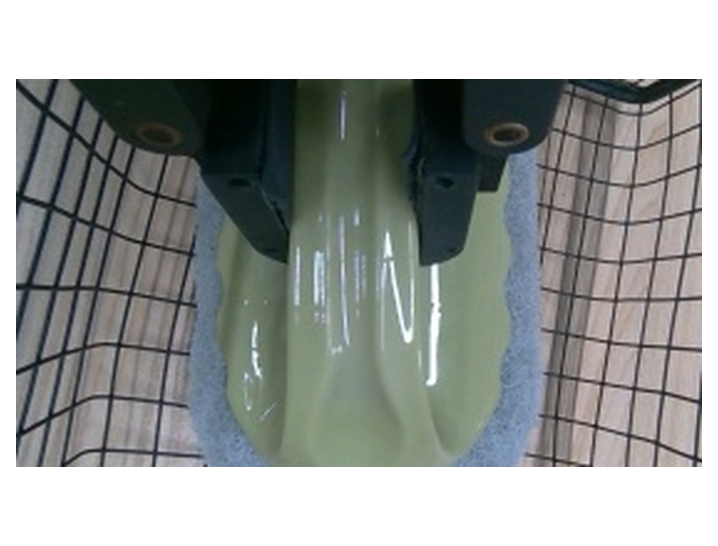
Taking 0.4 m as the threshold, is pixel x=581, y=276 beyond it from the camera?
no
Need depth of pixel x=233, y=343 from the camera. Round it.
0.11 m.
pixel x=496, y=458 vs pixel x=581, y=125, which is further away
Pixel x=581, y=125 lies farther out.
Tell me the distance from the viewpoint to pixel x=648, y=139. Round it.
It's 0.18 m away.
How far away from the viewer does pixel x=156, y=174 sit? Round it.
It's roughly 0.15 m from the lens.
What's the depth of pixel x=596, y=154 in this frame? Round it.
About 0.17 m from the camera.
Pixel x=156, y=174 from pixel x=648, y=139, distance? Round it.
Estimated: 0.16 m.
